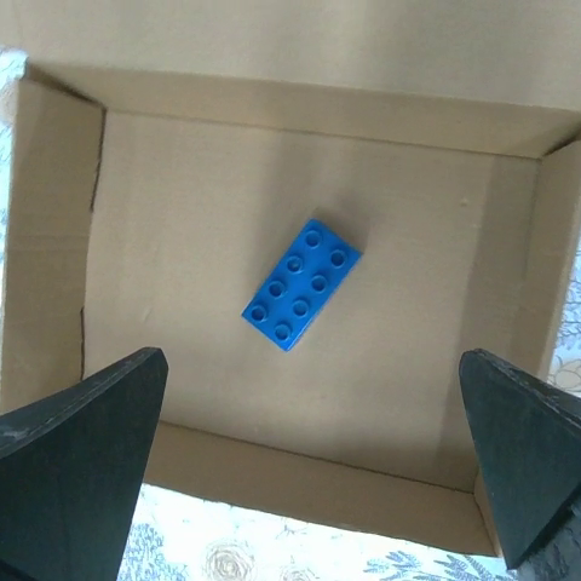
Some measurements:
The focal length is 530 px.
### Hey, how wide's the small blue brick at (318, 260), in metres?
0.032

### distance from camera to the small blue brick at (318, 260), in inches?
10.5

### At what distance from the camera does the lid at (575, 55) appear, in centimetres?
19.3

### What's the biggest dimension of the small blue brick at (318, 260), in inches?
2.5

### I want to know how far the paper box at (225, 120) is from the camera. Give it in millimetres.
284

